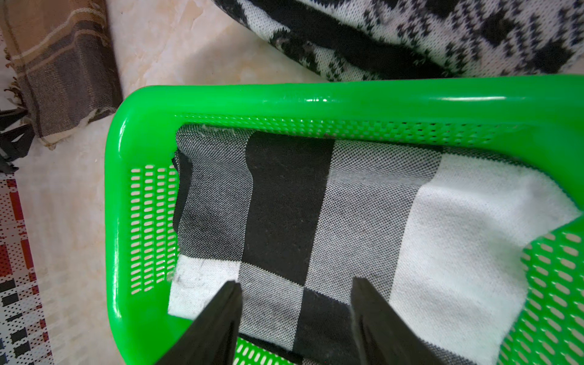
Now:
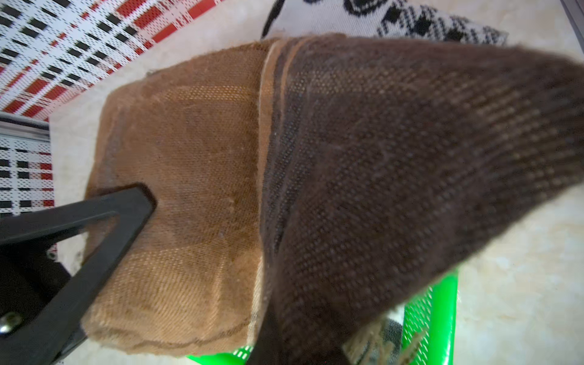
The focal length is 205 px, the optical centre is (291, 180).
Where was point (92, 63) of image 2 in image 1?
out of view
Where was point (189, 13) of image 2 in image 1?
out of view
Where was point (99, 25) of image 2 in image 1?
out of view
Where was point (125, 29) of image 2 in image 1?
out of view
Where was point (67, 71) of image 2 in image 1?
out of view
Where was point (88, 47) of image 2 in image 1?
out of view
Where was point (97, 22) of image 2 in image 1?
out of view
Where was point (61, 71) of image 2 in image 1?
out of view
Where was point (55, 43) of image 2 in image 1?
out of view
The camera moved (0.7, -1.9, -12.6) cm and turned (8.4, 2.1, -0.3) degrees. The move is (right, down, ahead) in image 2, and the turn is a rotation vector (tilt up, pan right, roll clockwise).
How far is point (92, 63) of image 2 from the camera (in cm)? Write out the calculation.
Match in image 1: out of view, so can't triangulate
Depth by eye: about 50.3 cm
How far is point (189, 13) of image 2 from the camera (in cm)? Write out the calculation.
Match in image 1: out of view, so can't triangulate
Depth by eye: about 46.1 cm
